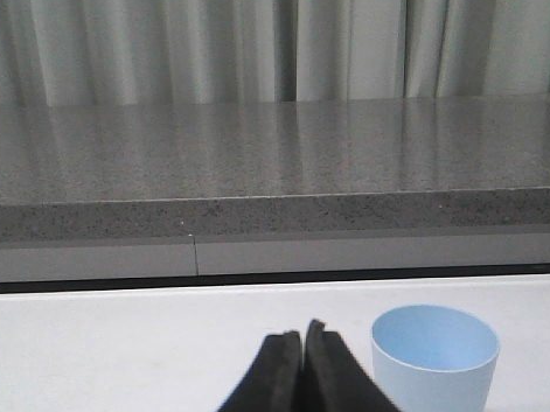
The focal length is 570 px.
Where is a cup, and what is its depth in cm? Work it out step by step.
Pixel: (436, 375)
Edges: (373, 363), (489, 391)
Span in the image = √((489 − 373)² + (391 − 363)²) = 119 px
Actual span ≈ 6.8 cm
Distance from the camera = focal length × actual span / span in the image = 570 × 6.8 / 119 = 32.6 cm
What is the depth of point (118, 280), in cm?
59.4
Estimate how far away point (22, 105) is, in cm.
114.7
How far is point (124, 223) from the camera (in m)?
0.563
